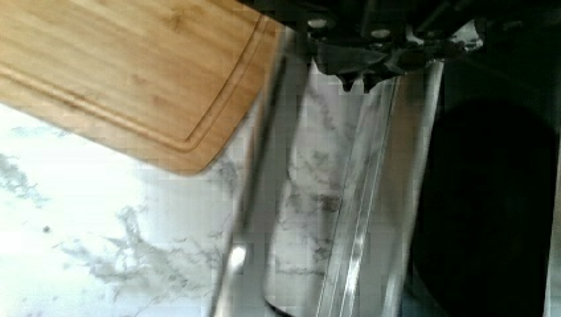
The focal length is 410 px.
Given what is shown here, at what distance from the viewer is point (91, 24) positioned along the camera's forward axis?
28.8 centimetres

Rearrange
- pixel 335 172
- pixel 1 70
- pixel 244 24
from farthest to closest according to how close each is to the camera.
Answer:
pixel 335 172
pixel 244 24
pixel 1 70

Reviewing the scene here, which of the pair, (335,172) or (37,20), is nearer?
(37,20)

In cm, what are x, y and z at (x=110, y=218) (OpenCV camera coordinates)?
(-12.7, 4.6, 29.5)

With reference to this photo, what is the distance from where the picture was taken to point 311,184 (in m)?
0.346

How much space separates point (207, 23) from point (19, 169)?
0.169m

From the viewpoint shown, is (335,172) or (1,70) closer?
(1,70)

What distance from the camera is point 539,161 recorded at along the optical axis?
311mm

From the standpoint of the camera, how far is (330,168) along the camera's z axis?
354 mm

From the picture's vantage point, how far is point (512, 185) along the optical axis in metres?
0.314

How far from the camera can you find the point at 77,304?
11.12 inches

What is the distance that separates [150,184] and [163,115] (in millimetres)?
53

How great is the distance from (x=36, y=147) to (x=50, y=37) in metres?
0.076

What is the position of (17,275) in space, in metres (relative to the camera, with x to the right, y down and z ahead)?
(-0.180, 0.081, 0.273)

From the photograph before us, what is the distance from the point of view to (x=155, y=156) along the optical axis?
0.956 ft

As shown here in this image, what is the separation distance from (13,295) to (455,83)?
1.244 ft

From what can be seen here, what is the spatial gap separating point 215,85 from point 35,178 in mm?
141

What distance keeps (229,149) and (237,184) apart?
28 millimetres

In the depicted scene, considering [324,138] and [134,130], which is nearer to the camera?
[134,130]

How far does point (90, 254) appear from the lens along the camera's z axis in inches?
11.36

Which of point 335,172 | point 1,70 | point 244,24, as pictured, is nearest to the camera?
point 1,70

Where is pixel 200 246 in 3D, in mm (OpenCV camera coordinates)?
(-66, 70, 312)

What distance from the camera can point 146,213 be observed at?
30.3 cm
